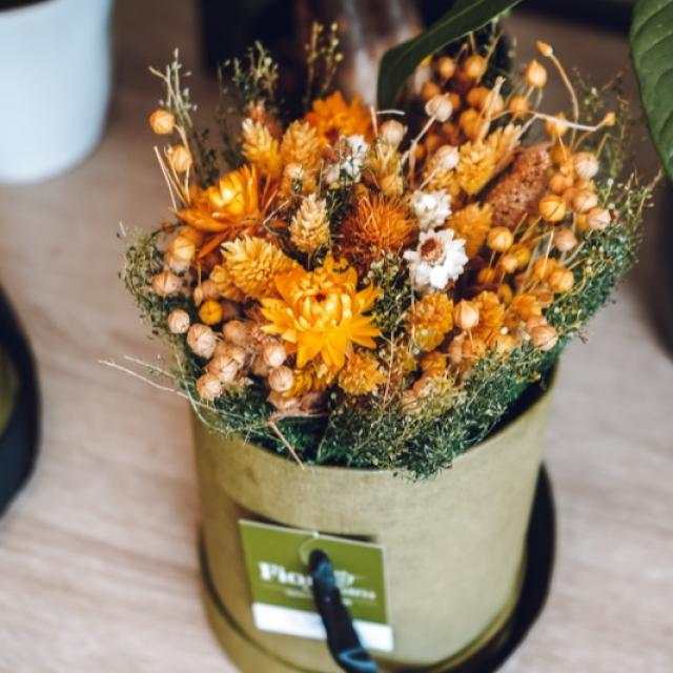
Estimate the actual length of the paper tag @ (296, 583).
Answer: 2.4 inches
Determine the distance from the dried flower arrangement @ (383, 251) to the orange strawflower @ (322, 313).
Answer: 1.6 inches
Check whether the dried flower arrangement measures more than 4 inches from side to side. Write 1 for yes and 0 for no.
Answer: 1
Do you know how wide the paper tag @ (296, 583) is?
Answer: 1.6 inches
